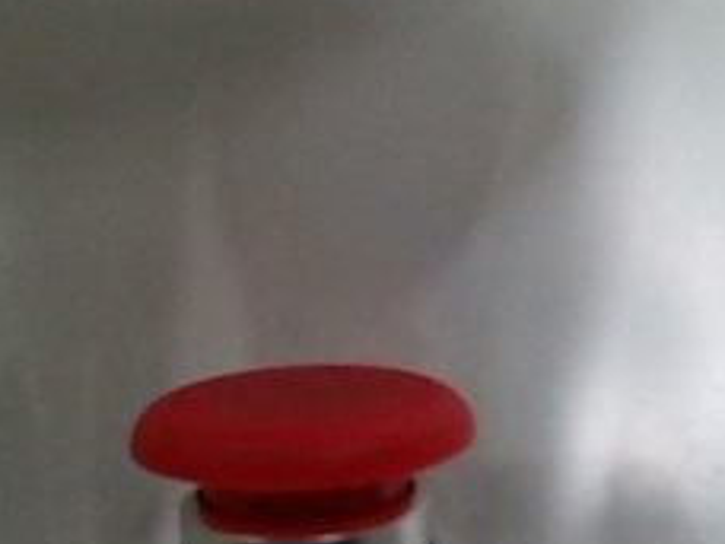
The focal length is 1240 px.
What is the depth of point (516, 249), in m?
0.169
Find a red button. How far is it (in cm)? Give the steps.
Location: (303, 450)
Edge pixels: (131, 451), (456, 451)
Size in the image = 456 − 131 = 325 px
Real size ≈ 3.7 cm
Depth = focal length × real size ÷ size in the image = 1240 × 3.7 ÷ 325 = 14.1 cm
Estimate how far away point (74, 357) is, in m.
0.172
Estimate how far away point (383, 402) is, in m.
0.143
